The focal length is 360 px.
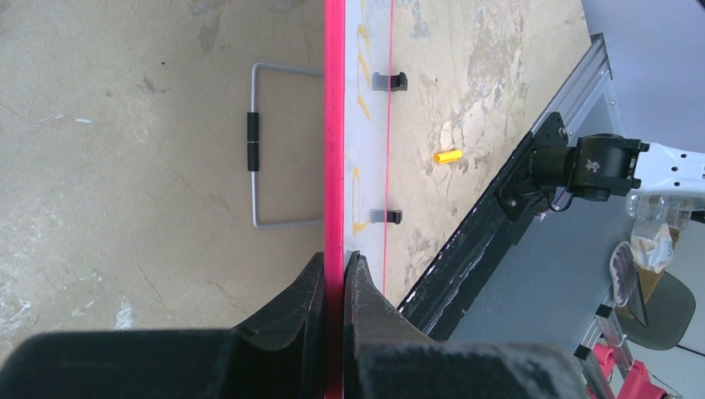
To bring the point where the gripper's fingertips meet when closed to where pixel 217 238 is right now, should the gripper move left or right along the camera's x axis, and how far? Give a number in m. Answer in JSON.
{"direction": "left", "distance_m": 0.121}

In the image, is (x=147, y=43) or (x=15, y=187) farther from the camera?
(x=147, y=43)

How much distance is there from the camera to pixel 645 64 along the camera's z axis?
643mm

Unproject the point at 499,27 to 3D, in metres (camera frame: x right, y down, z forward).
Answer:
(0.199, -0.248, 0.499)

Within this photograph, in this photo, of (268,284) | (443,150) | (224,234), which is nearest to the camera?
(224,234)

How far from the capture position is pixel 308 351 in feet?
0.231

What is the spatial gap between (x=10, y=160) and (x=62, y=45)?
0.087 meters

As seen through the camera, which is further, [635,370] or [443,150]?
[635,370]

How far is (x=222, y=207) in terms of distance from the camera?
12.77 inches

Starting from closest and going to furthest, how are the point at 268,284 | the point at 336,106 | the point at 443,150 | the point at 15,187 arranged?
the point at 336,106, the point at 15,187, the point at 268,284, the point at 443,150

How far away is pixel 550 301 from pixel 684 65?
47.3 centimetres

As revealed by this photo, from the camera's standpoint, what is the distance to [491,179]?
538 mm

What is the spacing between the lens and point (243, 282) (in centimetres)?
34.5

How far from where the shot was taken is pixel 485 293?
562 mm

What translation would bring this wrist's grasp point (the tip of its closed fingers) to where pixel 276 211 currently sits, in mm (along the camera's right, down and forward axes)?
(-73, -16, 206)

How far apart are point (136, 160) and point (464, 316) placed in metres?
0.472

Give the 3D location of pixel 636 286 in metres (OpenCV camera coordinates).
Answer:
(0.708, 0.213, 0.897)

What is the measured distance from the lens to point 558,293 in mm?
702

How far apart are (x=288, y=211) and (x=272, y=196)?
2.4cm

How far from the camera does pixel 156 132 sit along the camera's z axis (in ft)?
0.942

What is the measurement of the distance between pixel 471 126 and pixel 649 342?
1.187m

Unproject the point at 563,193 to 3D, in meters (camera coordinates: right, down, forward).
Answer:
(0.342, -0.016, 0.591)

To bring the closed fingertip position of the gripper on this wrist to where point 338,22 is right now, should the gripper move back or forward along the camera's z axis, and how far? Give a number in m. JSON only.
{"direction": "back", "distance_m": 0.049}

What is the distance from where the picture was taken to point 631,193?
1.490 feet

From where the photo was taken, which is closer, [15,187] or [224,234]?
[15,187]

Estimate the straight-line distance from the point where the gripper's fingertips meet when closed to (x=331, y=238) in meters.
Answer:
0.041

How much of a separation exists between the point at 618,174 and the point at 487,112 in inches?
7.25
